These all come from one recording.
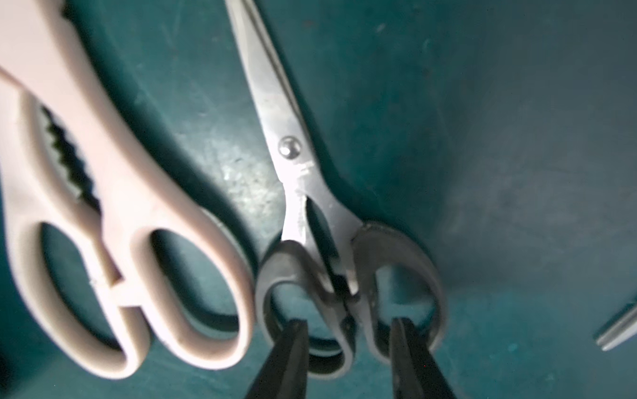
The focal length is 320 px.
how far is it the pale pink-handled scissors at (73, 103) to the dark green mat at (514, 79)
about 10.7 cm
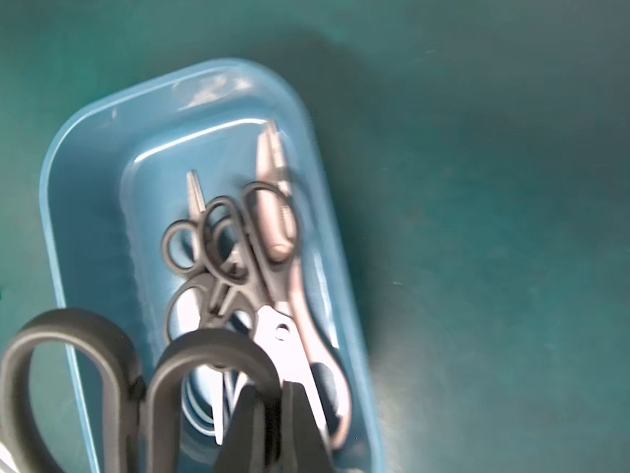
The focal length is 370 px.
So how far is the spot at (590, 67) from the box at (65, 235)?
about 33.0 cm
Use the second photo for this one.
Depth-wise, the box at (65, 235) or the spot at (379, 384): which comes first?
the box at (65, 235)
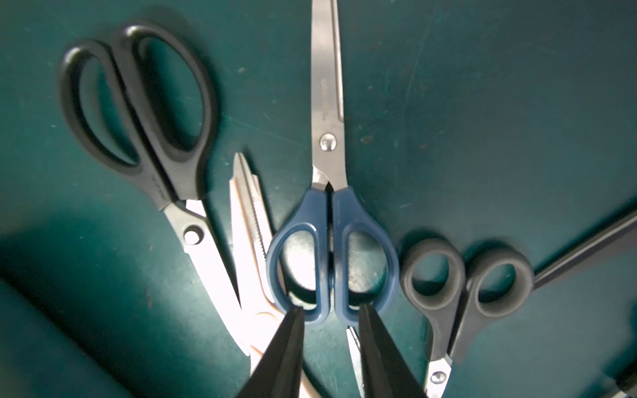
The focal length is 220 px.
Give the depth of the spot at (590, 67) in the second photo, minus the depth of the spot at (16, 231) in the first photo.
14.7 cm
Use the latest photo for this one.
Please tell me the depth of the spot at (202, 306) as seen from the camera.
about 13.7 cm
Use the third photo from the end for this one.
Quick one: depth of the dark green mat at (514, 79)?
about 7.5 cm
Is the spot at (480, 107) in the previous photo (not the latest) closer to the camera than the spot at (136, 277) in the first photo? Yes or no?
no
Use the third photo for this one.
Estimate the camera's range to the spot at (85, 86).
about 11.3 cm
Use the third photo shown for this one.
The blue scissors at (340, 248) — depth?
about 11.2 cm
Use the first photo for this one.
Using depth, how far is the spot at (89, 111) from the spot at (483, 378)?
about 14.9 cm
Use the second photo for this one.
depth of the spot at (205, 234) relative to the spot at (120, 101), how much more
about 5.2 cm
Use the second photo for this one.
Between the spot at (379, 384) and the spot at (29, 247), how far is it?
about 27.9 cm
